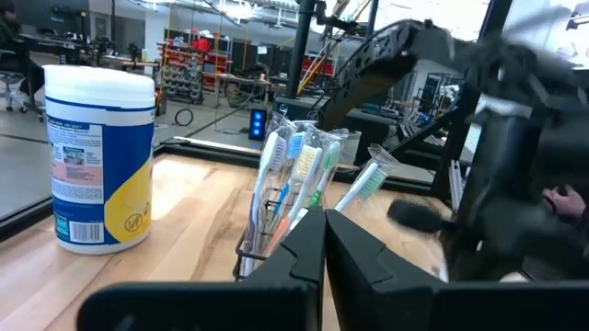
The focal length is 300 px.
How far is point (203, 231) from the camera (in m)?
0.449
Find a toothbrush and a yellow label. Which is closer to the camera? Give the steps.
Toothbrush: at (309, 157), depth ≈ 24.3 cm
Yellow label: at (127, 206), depth ≈ 35.8 cm
Comparison: 24.3 < 35.8
Closer: toothbrush
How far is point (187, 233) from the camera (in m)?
0.433
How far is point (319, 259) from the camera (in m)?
0.068
